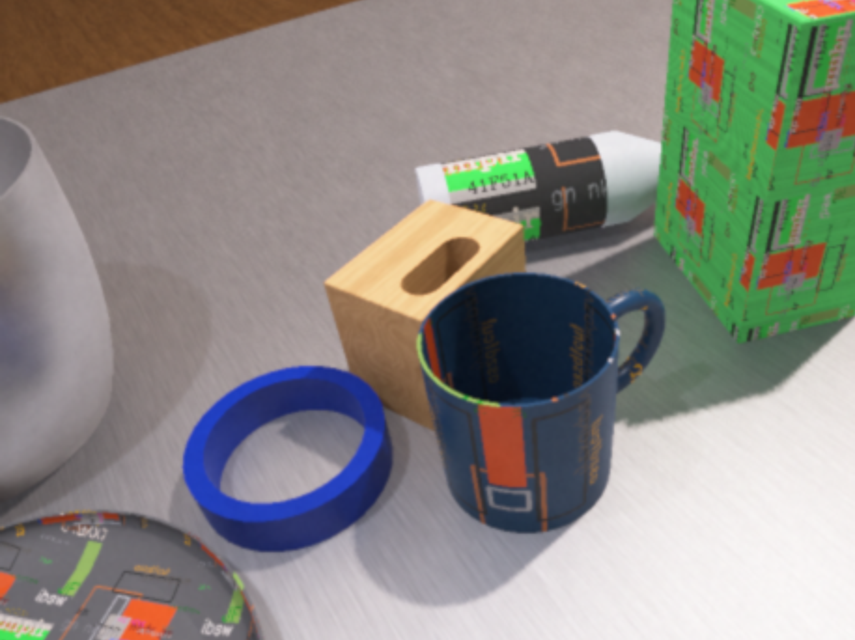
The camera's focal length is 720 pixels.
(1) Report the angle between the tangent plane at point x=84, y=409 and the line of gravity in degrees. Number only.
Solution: 20
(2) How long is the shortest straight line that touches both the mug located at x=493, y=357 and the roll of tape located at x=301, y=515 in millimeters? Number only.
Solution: 25
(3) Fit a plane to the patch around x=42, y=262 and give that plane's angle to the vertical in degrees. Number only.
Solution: 2
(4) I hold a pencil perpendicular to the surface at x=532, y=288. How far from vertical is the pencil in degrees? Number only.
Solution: 90
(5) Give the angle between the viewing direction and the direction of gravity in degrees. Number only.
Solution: 51
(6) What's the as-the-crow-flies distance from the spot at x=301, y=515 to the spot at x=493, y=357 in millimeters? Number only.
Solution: 114
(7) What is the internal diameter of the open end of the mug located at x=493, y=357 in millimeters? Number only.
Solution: 78
